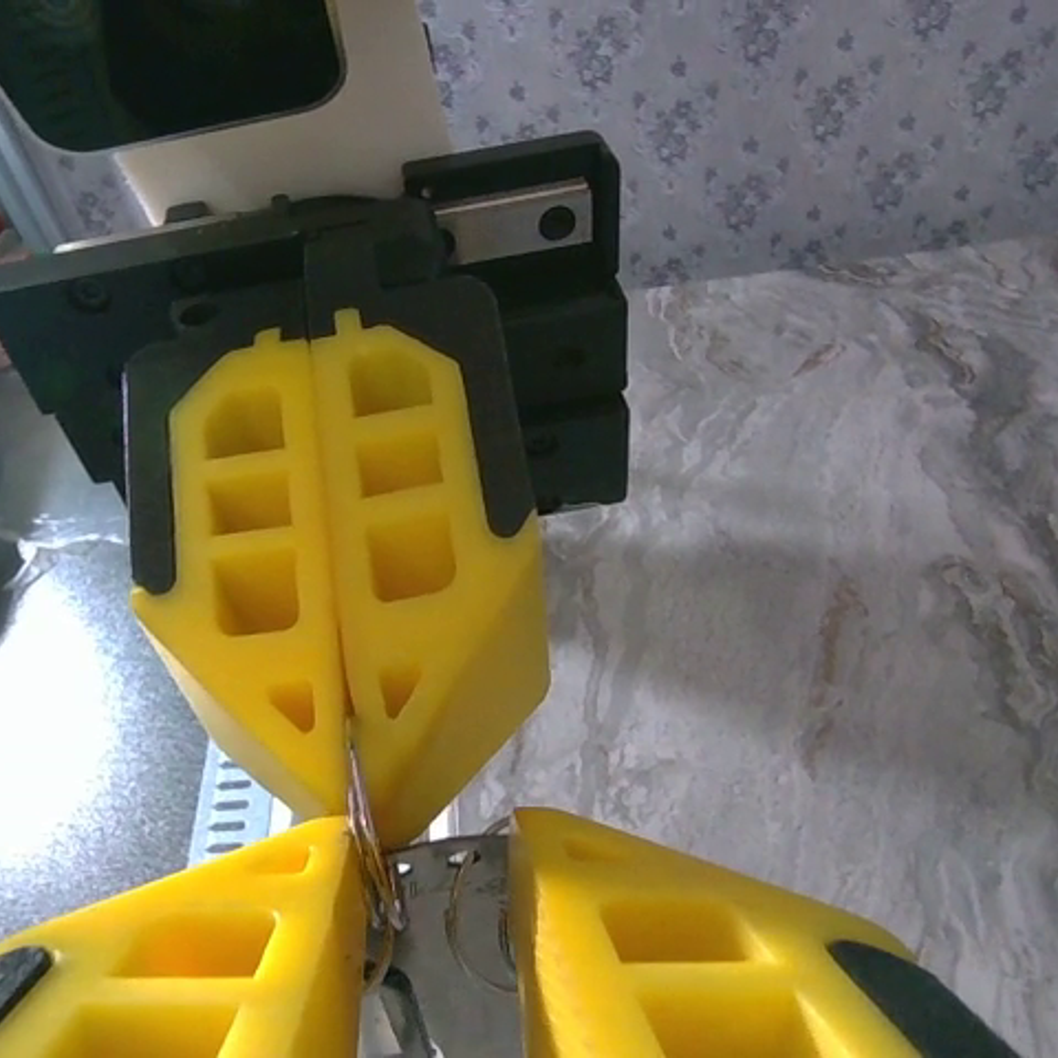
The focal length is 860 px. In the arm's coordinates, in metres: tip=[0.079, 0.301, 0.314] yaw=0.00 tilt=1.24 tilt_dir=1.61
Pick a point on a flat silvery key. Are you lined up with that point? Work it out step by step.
Flat silvery key: at (488, 937)
Going straight down, the gripper lands at: (447, 879)
Error right in the image ≈ 0.004 m
Error up in the image ≈ -0.005 m
Image right, in the arm's axes = (cos(yaw), sin(yaw)) = (cos(0.00), sin(0.00)) = (1.000, 0.000)
Image up, in the arm's axes = (-sin(yaw), cos(yaw)) = (0.000, 1.000)
Move = error right × image right + error up × image up = 0.004 × (1.000, 0.000) + (-0.005) × (0.000, 1.000) = (0.004, -0.005) m
New position = tip + move = (0.079, 0.301) + (0.004, -0.005) = (0.083, 0.296) m
Distance to move = √(0.004² + (-0.005)²) = 0.006 m
Lined up (within 0.02 m)? 0.006 < 0.02, so yes
